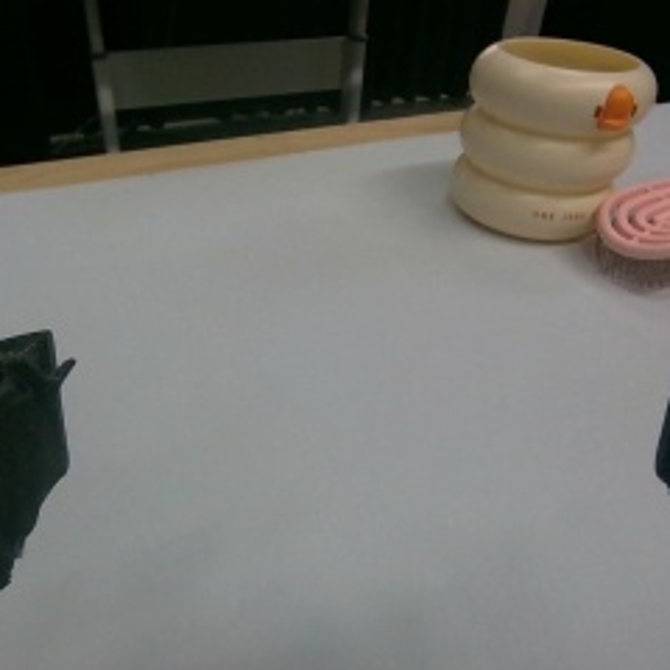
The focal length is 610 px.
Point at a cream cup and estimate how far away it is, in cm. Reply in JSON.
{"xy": [540, 160], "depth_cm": 33.9}
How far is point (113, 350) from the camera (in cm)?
27.5
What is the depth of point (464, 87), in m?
2.557
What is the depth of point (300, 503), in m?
0.214
